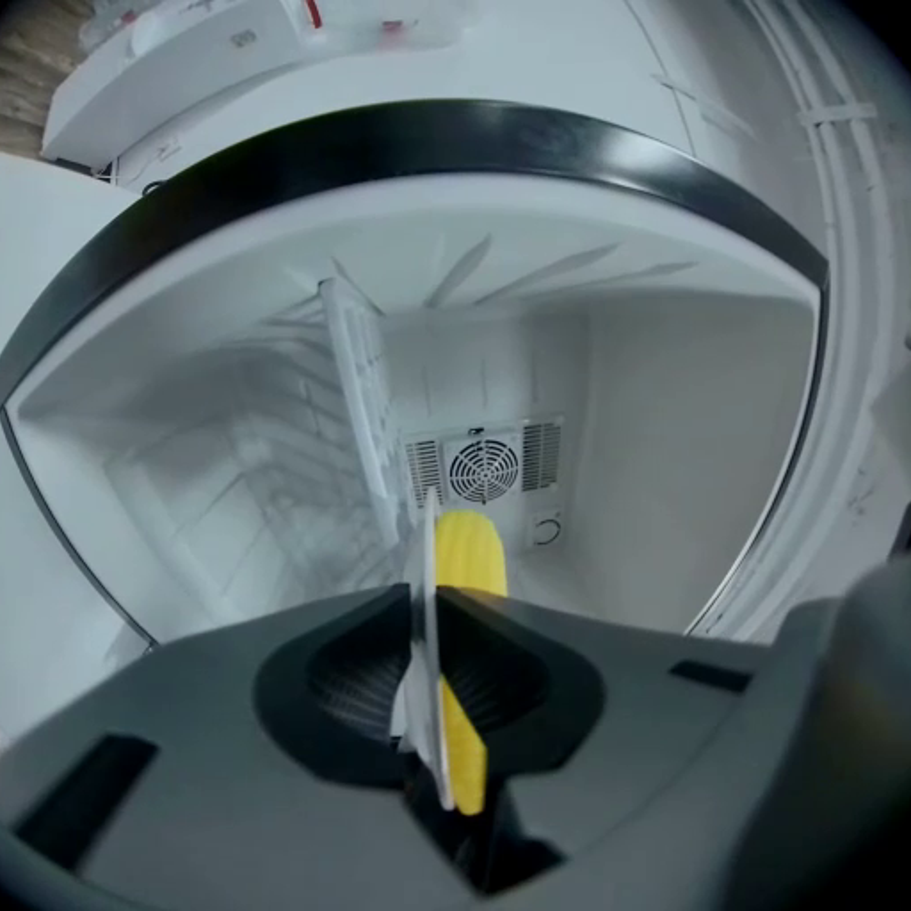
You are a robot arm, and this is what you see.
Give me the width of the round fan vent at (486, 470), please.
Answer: Looks like 8.4 cm.
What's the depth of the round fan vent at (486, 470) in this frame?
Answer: About 30.9 cm from the camera.
